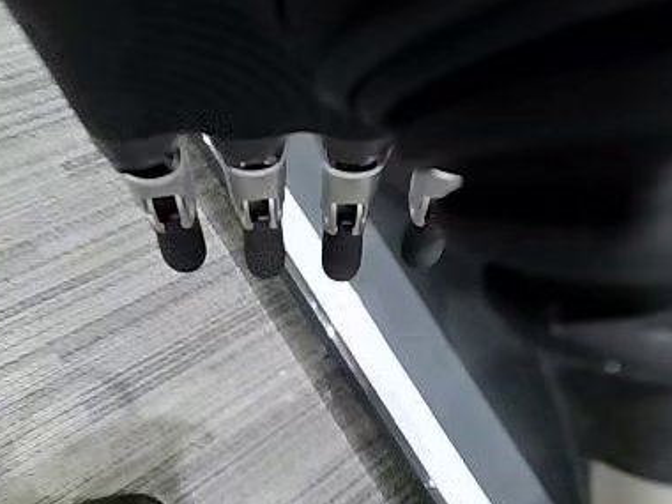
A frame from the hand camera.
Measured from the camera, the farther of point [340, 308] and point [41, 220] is point [41, 220].
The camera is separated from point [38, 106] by 65 centimeters.
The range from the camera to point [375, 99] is 7 centimeters.
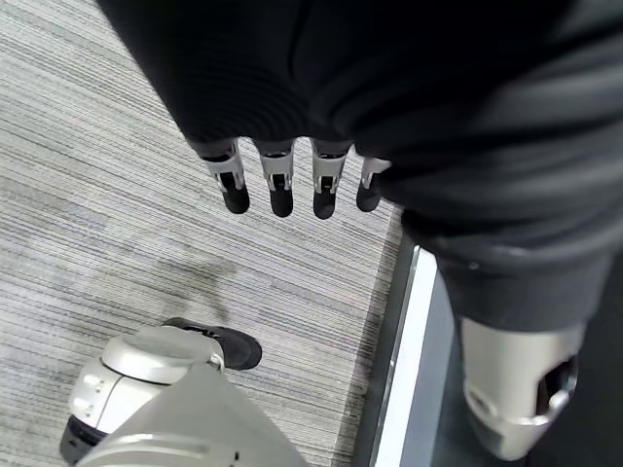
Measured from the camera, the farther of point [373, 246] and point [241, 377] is point [373, 246].
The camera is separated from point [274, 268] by 62 centimeters.
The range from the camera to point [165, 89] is 7 centimeters.
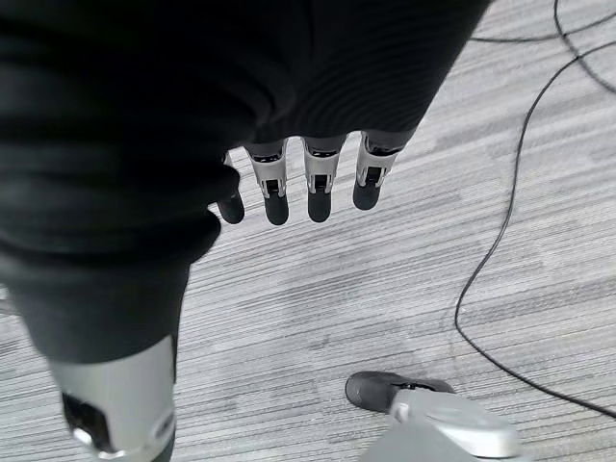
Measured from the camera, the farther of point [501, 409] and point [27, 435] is point [27, 435].
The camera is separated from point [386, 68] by 7 centimeters.
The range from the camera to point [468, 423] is 31 centimeters.
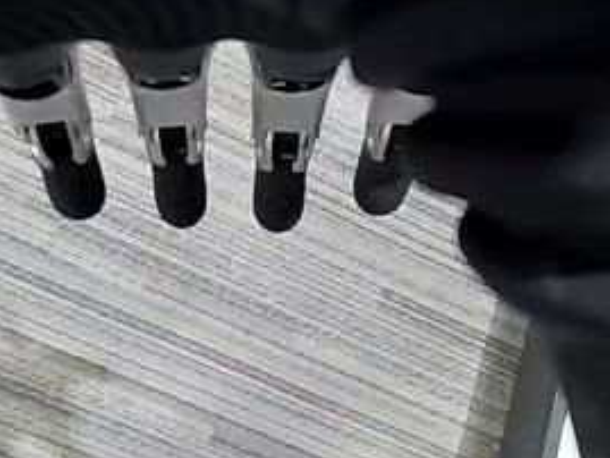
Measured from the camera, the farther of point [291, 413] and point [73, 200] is point [291, 413].
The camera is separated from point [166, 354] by 59 centimeters.
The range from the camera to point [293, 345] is 64 centimeters.
